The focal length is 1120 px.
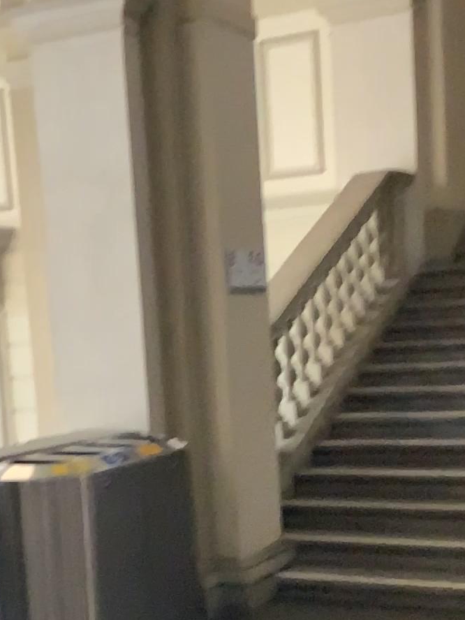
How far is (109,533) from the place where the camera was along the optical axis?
15.0 ft

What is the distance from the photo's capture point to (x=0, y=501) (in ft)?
14.3

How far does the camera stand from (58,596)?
14.2 ft

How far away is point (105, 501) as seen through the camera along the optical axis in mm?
4554
